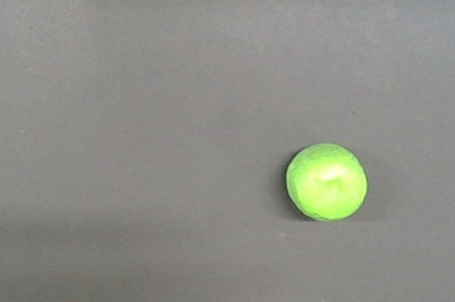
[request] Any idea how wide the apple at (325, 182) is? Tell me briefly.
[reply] A gripper closing on the apple at (325, 182) needs an opening of about 7.3 centimetres.
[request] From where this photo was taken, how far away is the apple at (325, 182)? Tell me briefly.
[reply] In this image, the depth of the apple at (325, 182) is roughly 49.8 centimetres.
